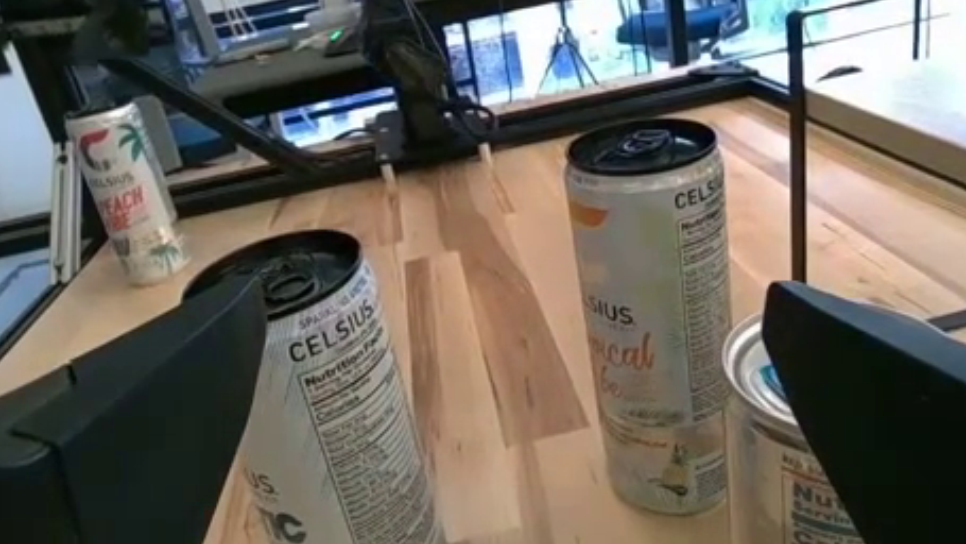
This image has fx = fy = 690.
How far is it from the fingertips to the can seen at [646, 164]?
A) 14 cm B) 63 cm C) 29 cm
Answer: A
